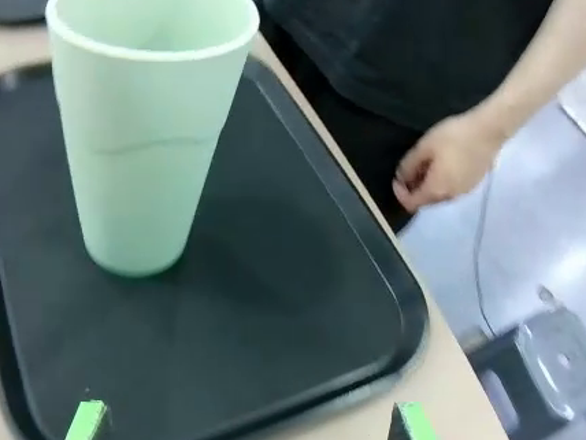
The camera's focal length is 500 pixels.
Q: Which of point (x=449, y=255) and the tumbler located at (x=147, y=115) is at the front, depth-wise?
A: The tumbler located at (x=147, y=115) is nearer the lens.
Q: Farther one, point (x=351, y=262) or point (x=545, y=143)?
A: Point (x=545, y=143) lies farther out.
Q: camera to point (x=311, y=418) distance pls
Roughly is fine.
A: About 26 centimetres from the camera.
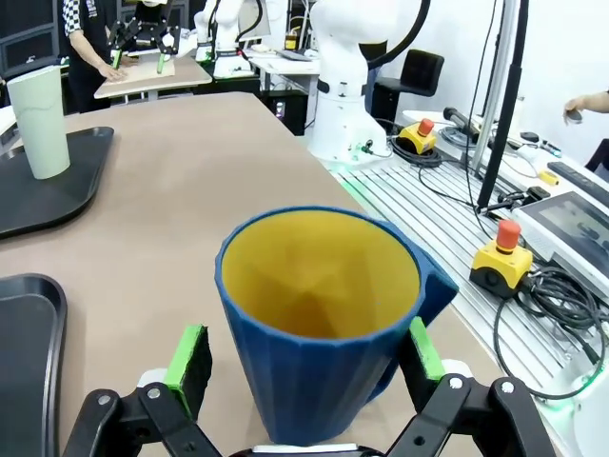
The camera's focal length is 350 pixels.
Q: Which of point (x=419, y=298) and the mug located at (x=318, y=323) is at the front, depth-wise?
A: Point (x=419, y=298) is nearer the lens.
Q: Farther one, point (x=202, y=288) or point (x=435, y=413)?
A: Point (x=202, y=288) lies farther out.
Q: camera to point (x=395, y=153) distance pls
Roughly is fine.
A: About 91 centimetres from the camera.
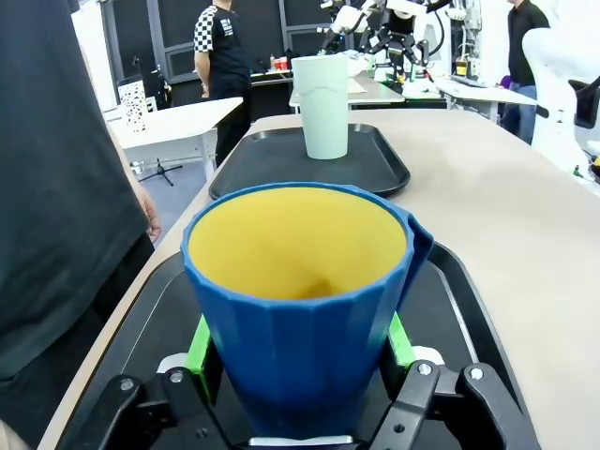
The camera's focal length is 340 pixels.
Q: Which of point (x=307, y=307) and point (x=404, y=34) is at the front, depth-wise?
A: Point (x=307, y=307) is nearer the lens.
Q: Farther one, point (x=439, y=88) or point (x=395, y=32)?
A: Point (x=439, y=88) lies farther out.
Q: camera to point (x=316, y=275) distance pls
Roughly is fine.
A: About 15 centimetres from the camera.
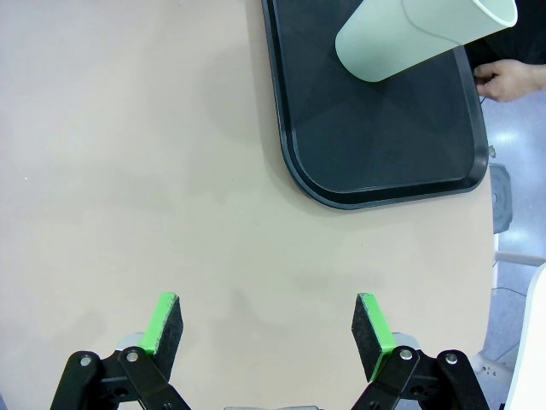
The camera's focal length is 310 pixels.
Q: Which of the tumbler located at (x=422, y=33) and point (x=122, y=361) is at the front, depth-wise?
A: Point (x=122, y=361) is nearer the lens.
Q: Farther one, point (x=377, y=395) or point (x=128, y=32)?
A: Point (x=128, y=32) lies farther out.
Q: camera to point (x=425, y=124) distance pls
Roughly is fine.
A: About 30 centimetres from the camera.
